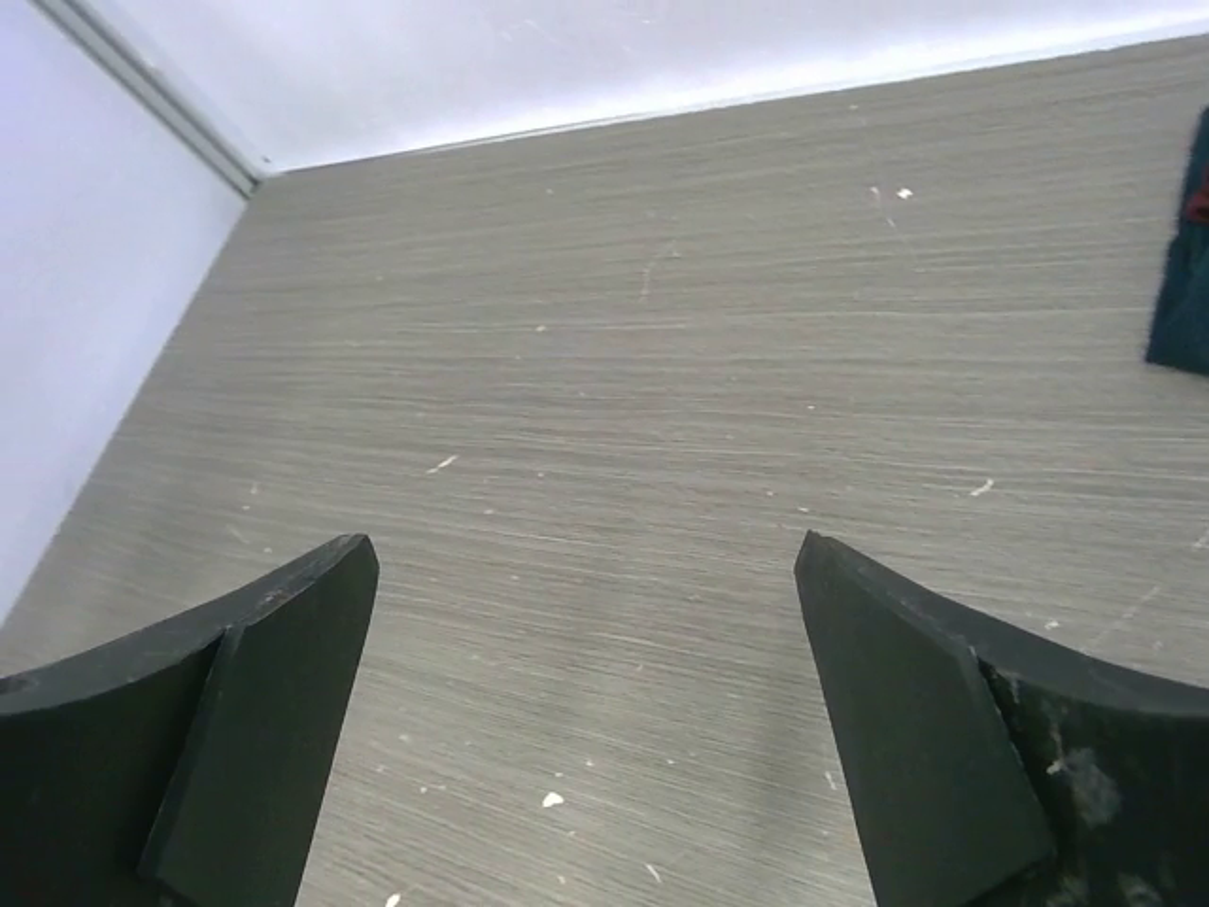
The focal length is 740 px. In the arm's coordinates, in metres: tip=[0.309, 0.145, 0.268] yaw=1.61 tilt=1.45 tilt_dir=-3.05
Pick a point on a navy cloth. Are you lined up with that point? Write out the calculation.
Navy cloth: pixel (1177, 344)
Where the gripper would land if lowered vertically: (809, 765)
Error right in the picture: about 0.202 m
Error up in the picture: about 0.167 m
Picture right, in the arm's axes = (cos(yaw), sin(yaw)) = (cos(1.61), sin(1.61)) = (-0.039, 0.999)
Picture up, in the arm's axes = (-sin(yaw), cos(yaw)) = (-0.999, -0.039)
Move = error right * picture right + error up * picture up = 0.202 * (-0.039, 0.999) + 0.167 * (-0.999, -0.039) = (-0.175, 0.195) m
Goal = tip + move = (0.309, 0.145) + (-0.175, 0.195) = (0.134, 0.340) m
Length of the move = sqrt((-0.175)^2 + 0.195^2) = 0.262 m
Lined up (within 0.02 m)? 0.262 >= 0.02, so no
